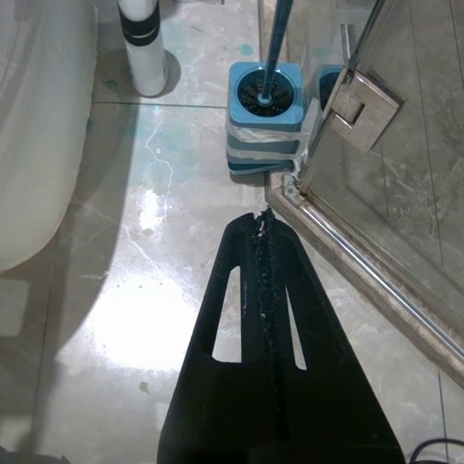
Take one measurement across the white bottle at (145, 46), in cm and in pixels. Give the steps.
True span ≈ 5.5 cm
Edge pixels: (126, 49), (163, 44)
Apparent span = √((163 − 126)² + (49 − 44)²) = 37 px
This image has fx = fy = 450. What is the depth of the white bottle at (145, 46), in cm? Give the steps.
Distance from the camera = focal length × true span / apparent span = 450 × 5.5 / 37 = 66.9 cm
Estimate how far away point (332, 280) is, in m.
0.671
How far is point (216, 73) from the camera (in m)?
0.798
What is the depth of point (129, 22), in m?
0.619
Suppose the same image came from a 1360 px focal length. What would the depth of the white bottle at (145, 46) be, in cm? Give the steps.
Distance from the camera = focal length × true span / apparent span = 1360 × 5.5 / 37 = 202.2 cm
